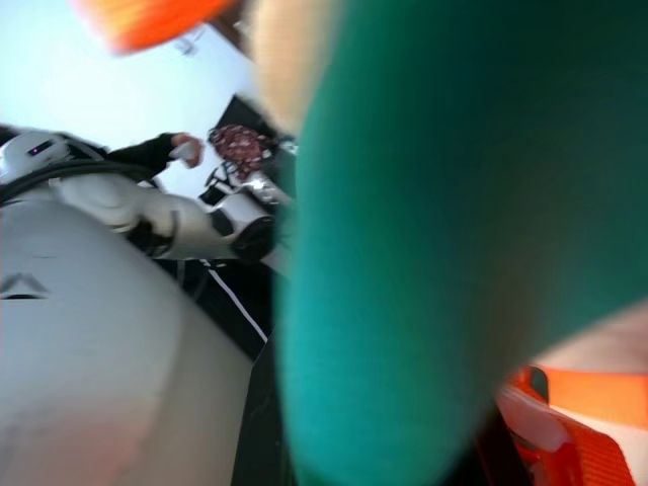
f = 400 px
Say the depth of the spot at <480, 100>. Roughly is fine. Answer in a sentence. The spot at <480, 100> appears at a camera distance of 67 millimeters.
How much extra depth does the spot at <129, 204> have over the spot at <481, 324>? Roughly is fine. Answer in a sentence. Behind the spot at <481, 324>, at a greater camera distance, sits the spot at <129, 204>, by 257 millimeters.
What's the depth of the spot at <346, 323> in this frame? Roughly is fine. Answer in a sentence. The spot at <346, 323> lies at roughly 65 millimeters from the camera.
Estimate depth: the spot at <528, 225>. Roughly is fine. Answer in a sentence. From the lens, the spot at <528, 225> is about 70 millimeters away.
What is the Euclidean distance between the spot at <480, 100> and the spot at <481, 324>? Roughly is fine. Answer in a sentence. The segment joining the spot at <480, 100> and the spot at <481, 324> has a length of 39 millimeters.
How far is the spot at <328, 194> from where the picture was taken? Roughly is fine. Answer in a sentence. The range from the camera to the spot at <328, 194> is 70 millimeters.
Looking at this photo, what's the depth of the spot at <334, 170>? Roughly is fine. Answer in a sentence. The distance from the camera to the spot at <334, 170> is 70 millimeters.
